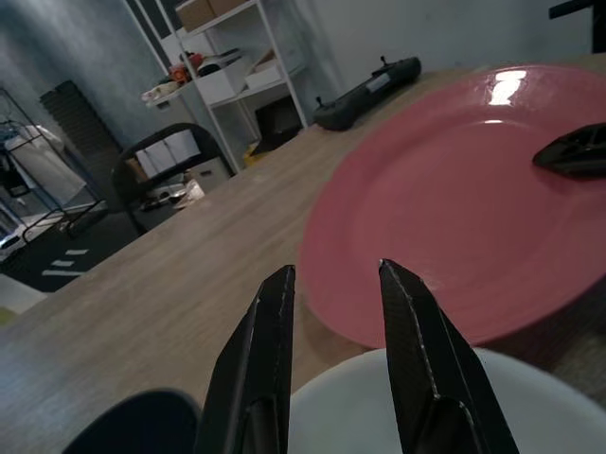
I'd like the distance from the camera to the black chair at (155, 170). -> 131.6 centimetres
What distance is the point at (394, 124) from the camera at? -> 31.9 centimetres
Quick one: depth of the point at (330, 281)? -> 25.1 centimetres
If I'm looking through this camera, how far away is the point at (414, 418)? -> 7.0 centimetres
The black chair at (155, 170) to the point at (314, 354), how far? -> 121.6 centimetres
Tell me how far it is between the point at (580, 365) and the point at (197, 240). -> 42.7 centimetres
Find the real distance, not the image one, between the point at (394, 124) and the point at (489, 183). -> 10.4 centimetres
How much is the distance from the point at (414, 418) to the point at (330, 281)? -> 18.1 centimetres
